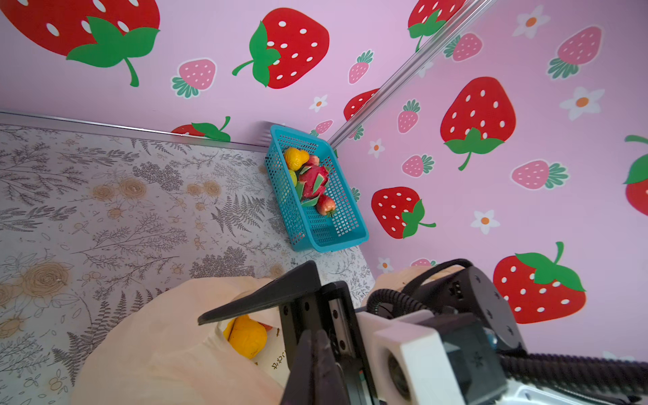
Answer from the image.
Operator: What's the as-the-crow-flies distance from the surface at (58, 312) to the surface at (65, 34), in centimetres? Digits only.
Robot: 36.0
Operator: What's the as-the-crow-flies distance from the surface at (231, 140) to the surface at (341, 293), in centimetres? Digits only.
Robot: 60.1
Operator: What's the as-the-crow-flies distance from the surface at (224, 184) to the surface at (294, 138), in centimetres? Digits only.
Robot: 25.6
Operator: Report the depth difference of the surface at (294, 138) with respect to the surface at (224, 184). Report lengths in centimetres. Digits only.
Robot: 13.6
Operator: What's the additional depth of the surface at (317, 149) compared with the surface at (231, 140), in centimetres? Digits only.
Robot: 12.8
Operator: What's the distance to the surface at (65, 34) from the camera position, in centimetres? Digits only.
Robot: 32.0
